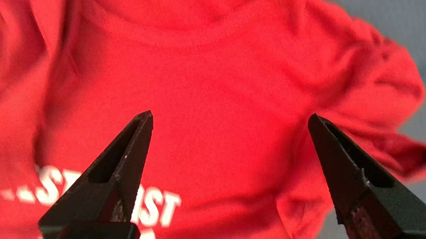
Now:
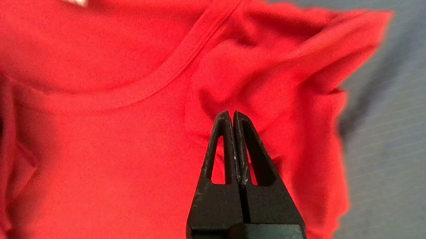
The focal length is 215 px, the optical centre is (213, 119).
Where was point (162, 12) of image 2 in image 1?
out of view
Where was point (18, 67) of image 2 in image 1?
out of view
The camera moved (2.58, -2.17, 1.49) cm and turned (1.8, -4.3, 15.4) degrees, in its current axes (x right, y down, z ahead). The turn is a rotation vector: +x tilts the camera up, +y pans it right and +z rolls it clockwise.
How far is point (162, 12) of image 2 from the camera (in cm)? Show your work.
Same point in image 1: out of view, so can't triangulate
Depth by eye ≈ 14.4 cm
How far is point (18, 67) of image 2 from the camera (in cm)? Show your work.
Same point in image 1: out of view, so can't triangulate
Depth by eye ≈ 14.2 cm
